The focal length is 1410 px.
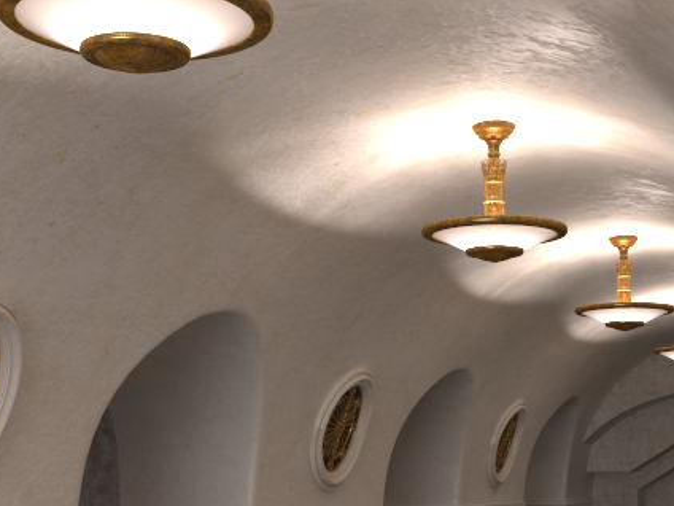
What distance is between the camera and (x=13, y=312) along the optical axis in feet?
27.6

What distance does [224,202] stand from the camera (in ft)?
31.5

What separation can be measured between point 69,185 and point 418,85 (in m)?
2.23

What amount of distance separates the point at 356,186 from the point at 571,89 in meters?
2.38

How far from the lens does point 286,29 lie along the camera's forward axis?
25.2 ft

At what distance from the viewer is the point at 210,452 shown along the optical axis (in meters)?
12.3

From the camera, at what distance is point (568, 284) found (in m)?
16.2

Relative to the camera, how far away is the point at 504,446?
19241mm

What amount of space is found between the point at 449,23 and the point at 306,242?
3.60 meters

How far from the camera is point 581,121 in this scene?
9483mm

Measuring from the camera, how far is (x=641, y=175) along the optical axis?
11.0m

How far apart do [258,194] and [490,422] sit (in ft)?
30.4

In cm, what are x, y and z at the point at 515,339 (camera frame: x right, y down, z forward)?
(219, 106, 1714)

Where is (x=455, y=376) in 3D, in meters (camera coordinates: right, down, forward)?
(1.42, 1.48, 16.81)

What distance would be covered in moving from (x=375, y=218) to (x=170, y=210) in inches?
99.9

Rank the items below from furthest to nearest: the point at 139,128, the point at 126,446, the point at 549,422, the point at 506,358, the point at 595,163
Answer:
the point at 549,422 > the point at 506,358 > the point at 126,446 > the point at 595,163 > the point at 139,128

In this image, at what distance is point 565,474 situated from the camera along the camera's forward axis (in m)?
23.1

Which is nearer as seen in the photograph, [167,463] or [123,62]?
[123,62]

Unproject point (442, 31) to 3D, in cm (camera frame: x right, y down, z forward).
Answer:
(58, -121, 779)

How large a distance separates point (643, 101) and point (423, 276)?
5.24 meters

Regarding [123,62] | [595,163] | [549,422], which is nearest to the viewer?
[123,62]

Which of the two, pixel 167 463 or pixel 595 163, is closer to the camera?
pixel 595 163

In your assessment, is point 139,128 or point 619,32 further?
point 139,128
